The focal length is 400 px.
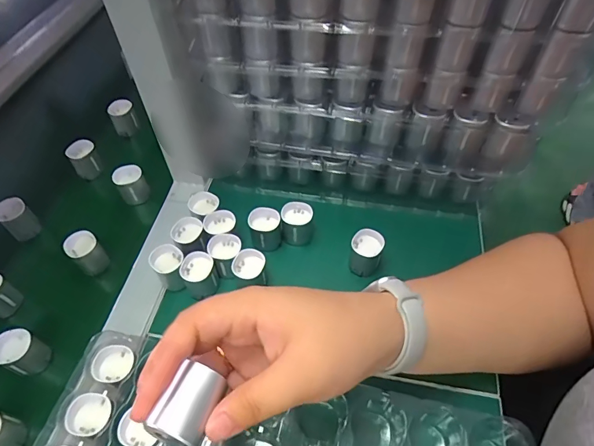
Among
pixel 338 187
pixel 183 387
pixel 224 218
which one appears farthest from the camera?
pixel 338 187

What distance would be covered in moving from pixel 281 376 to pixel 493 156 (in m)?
0.286

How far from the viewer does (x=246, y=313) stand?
219 mm

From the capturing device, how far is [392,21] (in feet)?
1.019

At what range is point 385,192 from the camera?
437 mm

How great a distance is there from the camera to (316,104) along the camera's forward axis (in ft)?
1.217

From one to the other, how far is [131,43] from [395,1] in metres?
0.212

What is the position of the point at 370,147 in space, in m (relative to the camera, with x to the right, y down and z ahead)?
(0.070, -0.071, 0.384)

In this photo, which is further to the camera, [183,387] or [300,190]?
[300,190]

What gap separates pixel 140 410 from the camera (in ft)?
0.662

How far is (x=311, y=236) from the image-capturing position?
0.419 m

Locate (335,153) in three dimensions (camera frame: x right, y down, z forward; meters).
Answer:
(0.036, -0.066, 0.380)

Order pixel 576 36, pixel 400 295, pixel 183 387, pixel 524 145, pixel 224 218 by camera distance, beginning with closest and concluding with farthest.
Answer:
1. pixel 183 387
2. pixel 400 295
3. pixel 576 36
4. pixel 524 145
5. pixel 224 218

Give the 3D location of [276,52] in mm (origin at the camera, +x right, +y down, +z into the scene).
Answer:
(-17, -141, 335)

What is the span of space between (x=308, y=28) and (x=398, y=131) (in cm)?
11.7

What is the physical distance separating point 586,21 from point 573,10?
15 millimetres

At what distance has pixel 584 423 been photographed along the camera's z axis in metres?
0.219

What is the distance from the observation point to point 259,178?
1.494ft

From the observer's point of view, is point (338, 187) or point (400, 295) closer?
point (400, 295)

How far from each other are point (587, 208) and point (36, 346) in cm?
138.3

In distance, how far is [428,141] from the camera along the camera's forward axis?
0.369 meters

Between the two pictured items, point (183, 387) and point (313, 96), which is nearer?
point (183, 387)

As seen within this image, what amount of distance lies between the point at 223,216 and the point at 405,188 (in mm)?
195
